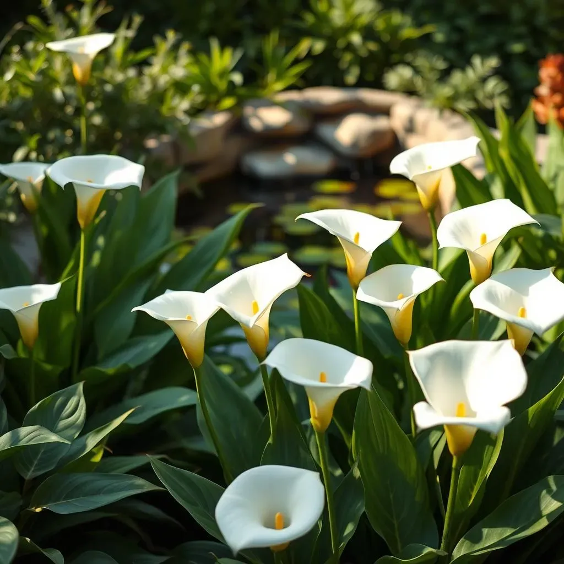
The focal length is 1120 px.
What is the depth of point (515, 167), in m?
2.02
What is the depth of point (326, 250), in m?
2.91
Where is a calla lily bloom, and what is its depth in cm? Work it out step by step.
Pixel: (466, 388)
Opposite edges: (416, 419), (519, 355)
Apparent size = sqrt((519 - 416)^2 + (419 - 355)^2) = 121 px
True size: about 14.8 cm
Depth = focal length * true size / apparent size = 1120 * 14.8 / 121 = 137.0 cm
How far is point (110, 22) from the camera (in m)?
3.87
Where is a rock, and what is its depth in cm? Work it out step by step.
Pixel: (342, 99)
Opposite edges: (276, 98), (402, 99)
Apparent size = sqrt((402 - 276)^2 + (99 - 98)^2) = 126 px
True size: about 39.7 cm
Depth = focal length * true size / apparent size = 1120 * 39.7 / 126 = 352.9 cm
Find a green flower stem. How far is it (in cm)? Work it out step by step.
Pixel: (79, 303)
Opposite edges: (73, 381), (83, 229)
Apparent size = sqrt((83 - 73)^2 + (381 - 229)^2) = 152 px
True size: about 23.7 cm
Depth = focal length * true size / apparent size = 1120 * 23.7 / 152 = 174.6 cm
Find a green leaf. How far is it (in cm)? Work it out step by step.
Pixel: (391, 477)
Opposite edges: (362, 390), (412, 542)
Apparent size = sqrt((412 - 362)^2 + (542 - 390)^2) = 160 px
True size: about 21.9 cm
Depth = focal length * true size / apparent size = 1120 * 21.9 / 160 = 153.3 cm
